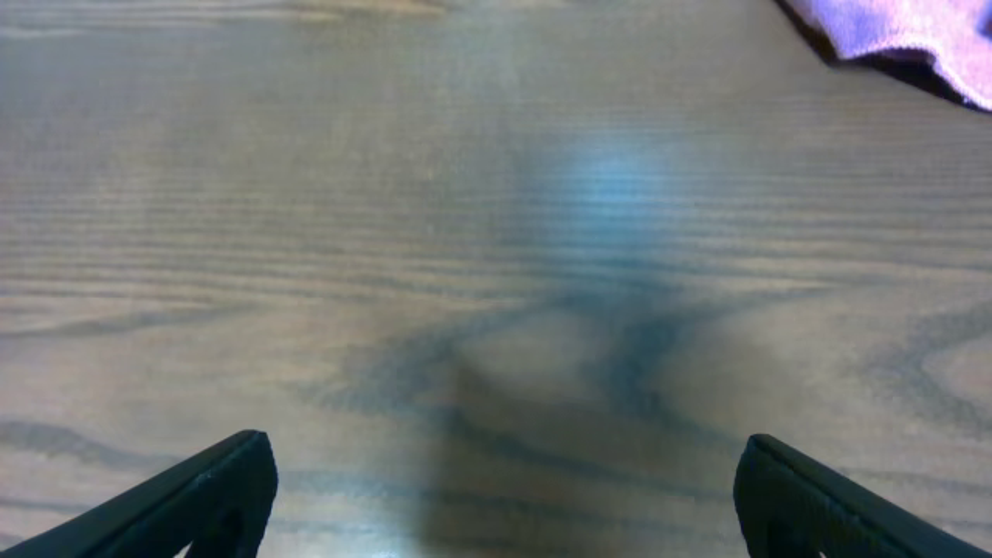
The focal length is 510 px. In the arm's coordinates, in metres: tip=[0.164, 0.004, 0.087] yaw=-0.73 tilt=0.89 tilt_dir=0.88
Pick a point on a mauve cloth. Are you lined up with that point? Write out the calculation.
Mauve cloth: at (938, 30)
Where the gripper would land if it went straight down: (510, 484)
Gap right in the image ≈ 0.217 m
Gap up in the image ≈ 0.212 m
Image right, in the arm's axes = (cos(yaw), sin(yaw)) = (cos(-0.73), sin(-0.73)) = (0.745, -0.667)
Image up, in the arm's axes = (-sin(yaw), cos(yaw)) = (0.667, 0.745)
Move = gap right × image right + gap up × image up = 0.217 × (0.745, -0.667) + 0.212 × (0.667, 0.745) = (0.303, 0.013) m
New position = tip + move = (0.164, 0.004) + (0.303, 0.013) = (0.467, 0.017) m
Length of the move = √(0.303² + 0.013²) = 0.303 m
Lined up (within 0.02 m)? 0.303 ≥ 0.02, so no
